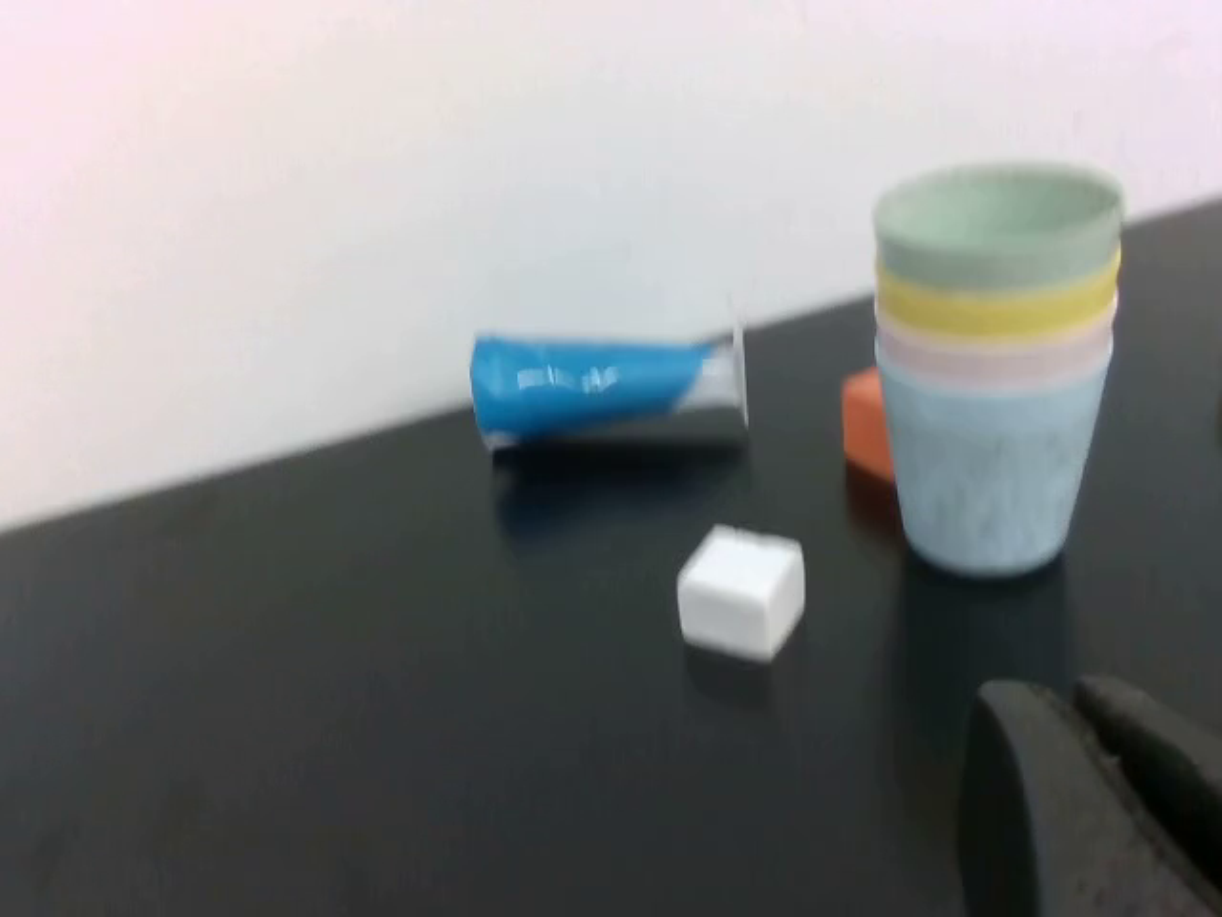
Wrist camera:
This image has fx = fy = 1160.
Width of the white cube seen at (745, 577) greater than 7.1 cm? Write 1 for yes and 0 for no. 0
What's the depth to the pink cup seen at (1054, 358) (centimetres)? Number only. 37.7
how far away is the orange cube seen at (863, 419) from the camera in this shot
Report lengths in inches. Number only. 20.3
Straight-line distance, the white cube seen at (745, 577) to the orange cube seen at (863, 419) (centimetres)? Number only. 13.1
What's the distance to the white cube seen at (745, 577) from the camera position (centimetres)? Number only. 41.8
